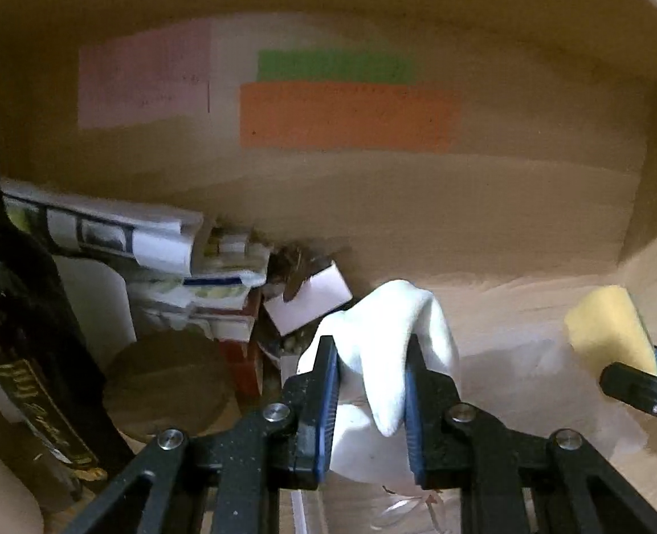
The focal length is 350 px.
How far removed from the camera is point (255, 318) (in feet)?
0.919

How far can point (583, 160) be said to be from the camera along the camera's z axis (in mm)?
325

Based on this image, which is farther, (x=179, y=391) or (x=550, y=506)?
(x=179, y=391)

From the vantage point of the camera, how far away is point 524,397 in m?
0.300

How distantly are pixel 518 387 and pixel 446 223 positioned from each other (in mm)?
193

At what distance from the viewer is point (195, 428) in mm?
165

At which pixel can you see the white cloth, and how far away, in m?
(399,340), 0.103 m

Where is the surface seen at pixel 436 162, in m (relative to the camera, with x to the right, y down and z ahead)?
(0.104, -0.103, 0.321)

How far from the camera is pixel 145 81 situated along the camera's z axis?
0.844ft

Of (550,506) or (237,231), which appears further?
(237,231)

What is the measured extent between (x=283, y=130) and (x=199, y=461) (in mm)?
283

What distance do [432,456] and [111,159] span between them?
35.7 centimetres

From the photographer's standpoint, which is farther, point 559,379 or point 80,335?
point 559,379

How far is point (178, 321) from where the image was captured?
0.233m

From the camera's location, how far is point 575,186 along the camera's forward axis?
34.1 cm

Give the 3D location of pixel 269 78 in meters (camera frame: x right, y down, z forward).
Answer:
(-0.055, -0.163, 0.273)

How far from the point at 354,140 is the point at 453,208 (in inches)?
5.04

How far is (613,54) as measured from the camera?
0.730ft
